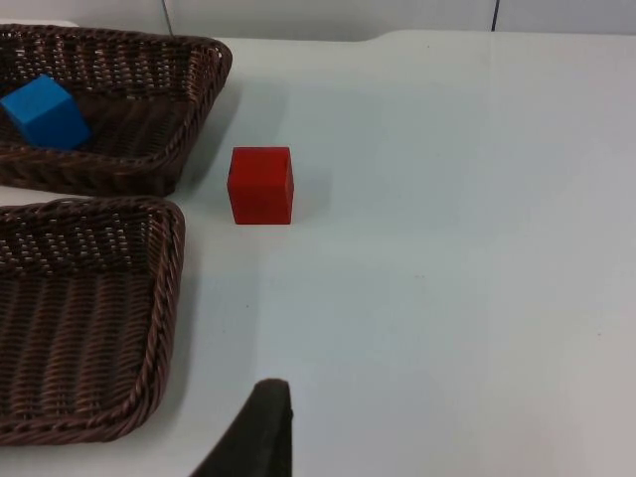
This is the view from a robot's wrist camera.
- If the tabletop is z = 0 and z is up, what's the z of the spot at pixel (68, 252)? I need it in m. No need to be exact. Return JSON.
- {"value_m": 0.03}
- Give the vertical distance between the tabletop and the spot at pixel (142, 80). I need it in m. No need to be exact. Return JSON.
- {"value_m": 0.03}
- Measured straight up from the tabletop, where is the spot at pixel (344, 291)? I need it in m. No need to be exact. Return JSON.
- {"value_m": 0.00}
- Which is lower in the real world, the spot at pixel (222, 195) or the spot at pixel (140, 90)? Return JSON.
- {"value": "spot at pixel (222, 195)"}
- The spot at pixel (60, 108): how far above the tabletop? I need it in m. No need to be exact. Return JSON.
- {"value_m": 0.06}
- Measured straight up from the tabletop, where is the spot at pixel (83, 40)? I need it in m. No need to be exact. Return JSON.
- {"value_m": 0.06}
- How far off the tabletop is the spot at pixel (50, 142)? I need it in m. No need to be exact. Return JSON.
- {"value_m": 0.04}
